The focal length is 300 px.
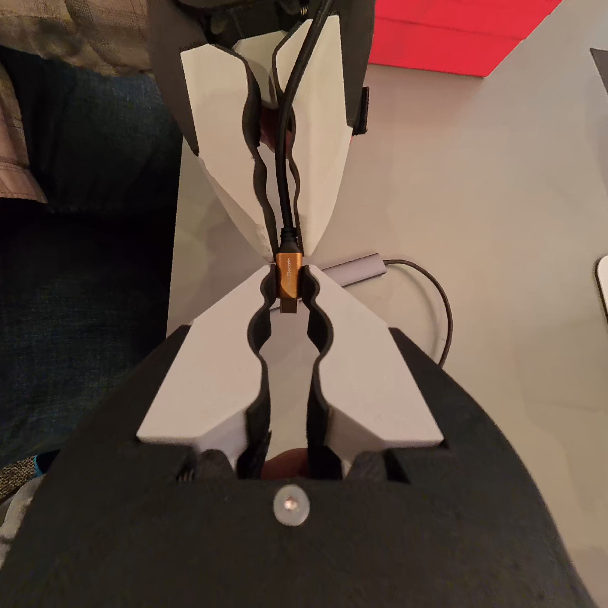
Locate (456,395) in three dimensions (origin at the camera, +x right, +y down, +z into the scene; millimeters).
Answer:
(37, 22, 76)

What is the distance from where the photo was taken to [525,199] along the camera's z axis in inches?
14.29

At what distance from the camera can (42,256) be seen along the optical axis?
26.1 centimetres

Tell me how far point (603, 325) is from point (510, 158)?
0.214m

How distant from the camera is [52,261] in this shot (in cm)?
26.3

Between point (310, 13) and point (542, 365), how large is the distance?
1.137 feet

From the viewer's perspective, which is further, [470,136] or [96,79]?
[470,136]

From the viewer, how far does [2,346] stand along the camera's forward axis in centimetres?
23.0

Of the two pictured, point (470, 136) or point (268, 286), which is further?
point (470, 136)

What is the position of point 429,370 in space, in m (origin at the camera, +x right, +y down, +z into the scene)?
(0.033, 0.018, 0.082)

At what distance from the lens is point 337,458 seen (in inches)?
9.18

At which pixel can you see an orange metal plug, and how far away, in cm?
[288,281], 13.5 cm

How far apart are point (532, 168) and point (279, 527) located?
0.477 m

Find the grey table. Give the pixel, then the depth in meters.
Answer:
(475, 192), 0.349 meters

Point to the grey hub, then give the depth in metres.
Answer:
[358, 270], 0.284 metres

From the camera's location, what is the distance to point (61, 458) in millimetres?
58

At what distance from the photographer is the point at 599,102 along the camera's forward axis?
1.449 feet

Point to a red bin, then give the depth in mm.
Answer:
(447, 13), 315 mm

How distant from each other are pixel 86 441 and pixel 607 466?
417 millimetres

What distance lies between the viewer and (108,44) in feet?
0.678

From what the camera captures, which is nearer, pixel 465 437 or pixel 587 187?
pixel 465 437
